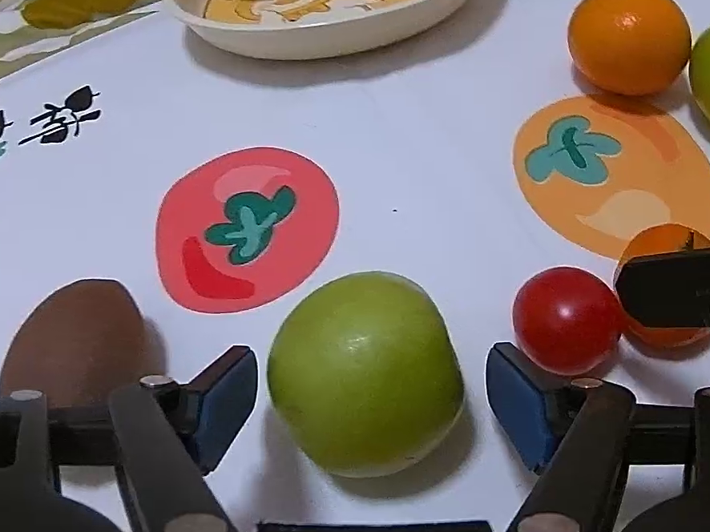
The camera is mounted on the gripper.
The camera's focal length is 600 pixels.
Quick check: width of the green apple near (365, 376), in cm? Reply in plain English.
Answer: Edge to edge, the green apple near (365, 376) spans 4.3 centimetres.
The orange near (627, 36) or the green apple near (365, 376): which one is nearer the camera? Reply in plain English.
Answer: Of the orange near (627, 36) and the green apple near (365, 376), the one in front from the camera's view is the green apple.
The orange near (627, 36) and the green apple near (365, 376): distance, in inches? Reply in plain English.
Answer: The direct distance between the orange near (627, 36) and the green apple near (365, 376) works out to 7.5 inches.
